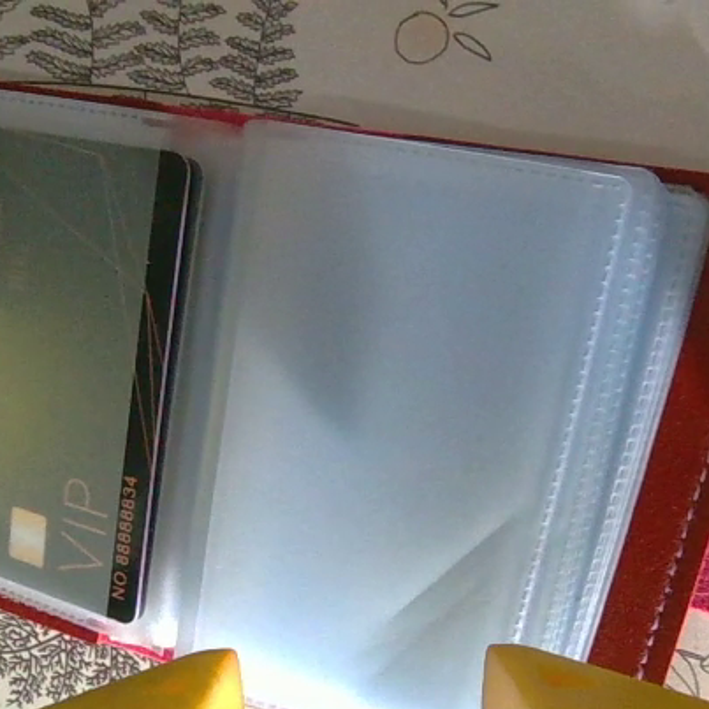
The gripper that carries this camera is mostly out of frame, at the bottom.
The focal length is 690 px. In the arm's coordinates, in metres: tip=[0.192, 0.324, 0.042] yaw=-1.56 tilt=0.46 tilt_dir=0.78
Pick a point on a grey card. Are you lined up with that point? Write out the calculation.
Grey card: at (34, 387)
Going straight down, the gripper lands at: (400, 629)
Offset right in the image ≈ -0.070 m
Offset up in the image ≈ 0.039 m
Image right, in the arm's axes = (cos(yaw), sin(yaw)) = (cos(-1.56), sin(-1.56)) = (0.011, -1.000)
Image up, in the arm's axes = (-sin(yaw), cos(yaw)) = (1.000, 0.011)
Move = offset right · image right + offset up · image up = -0.070 · (0.011, -1.000) + 0.039 · (1.000, 0.011) = (0.038, 0.070) m
New position = tip + move = (0.192, 0.324) + (0.038, 0.070) = (0.230, 0.394) m
Distance to move = √(0.038² + 0.070²) = 0.080 m
Lined up (within 0.02 m)? 0.080 ≥ 0.02, so no
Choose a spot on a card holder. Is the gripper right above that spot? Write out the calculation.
Card holder: at (694, 458)
Going straight down, the gripper lands at: (400, 629)
Offset right in the image ≈ 0.042 m
Offset up in the image ≈ 0.029 m
Image right, in the arm's axes = (cos(yaw), sin(yaw)) = (cos(-1.56), sin(-1.56)) = (0.011, -1.000)
Image up, in the arm's axes = (-sin(yaw), cos(yaw)) = (1.000, 0.011)
Move = offset right · image right + offset up · image up = 0.042 · (0.011, -1.000) + 0.029 · (1.000, 0.011) = (0.029, -0.042) m
New position = tip + move = (0.192, 0.324) + (0.029, -0.042) = (0.221, 0.282) m
Distance to move = √(0.029² + (-0.042)²) = 0.051 m
Lined up (within 0.02 m)? 0.051 ≥ 0.02, so no
